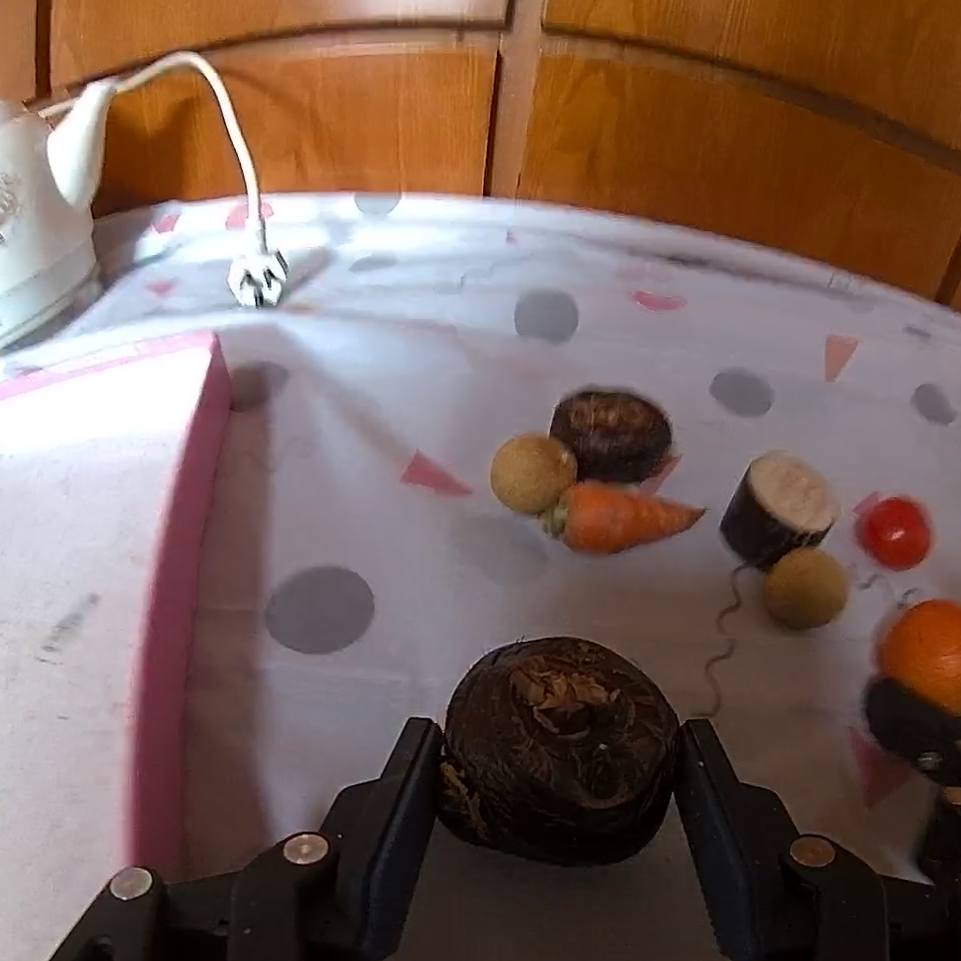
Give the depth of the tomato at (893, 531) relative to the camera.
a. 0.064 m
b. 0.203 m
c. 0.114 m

b

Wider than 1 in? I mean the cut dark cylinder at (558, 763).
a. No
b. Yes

b

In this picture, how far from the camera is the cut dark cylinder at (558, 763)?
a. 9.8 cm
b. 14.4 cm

a

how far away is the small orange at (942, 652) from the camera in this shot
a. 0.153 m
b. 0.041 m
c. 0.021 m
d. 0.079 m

a

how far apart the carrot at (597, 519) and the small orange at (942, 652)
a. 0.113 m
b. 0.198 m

a

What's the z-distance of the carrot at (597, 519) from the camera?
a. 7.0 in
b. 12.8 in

a

